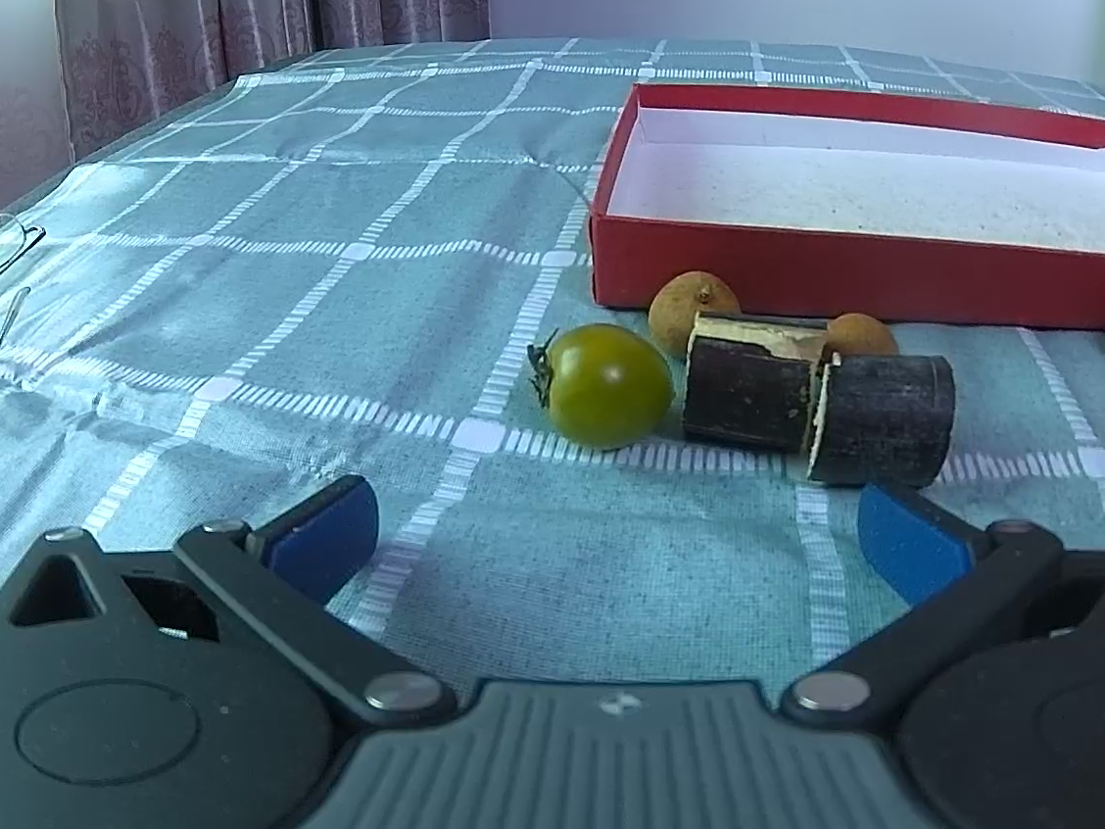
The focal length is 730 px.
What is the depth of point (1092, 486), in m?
0.169
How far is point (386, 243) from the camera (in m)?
0.302
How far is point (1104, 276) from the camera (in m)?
0.219
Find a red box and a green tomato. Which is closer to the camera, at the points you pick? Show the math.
Red box: at (897, 208), depth ≈ 32.3 cm
Green tomato: at (603, 385), depth ≈ 18.0 cm
Comparison: 18.0 < 32.3
Closer: green tomato
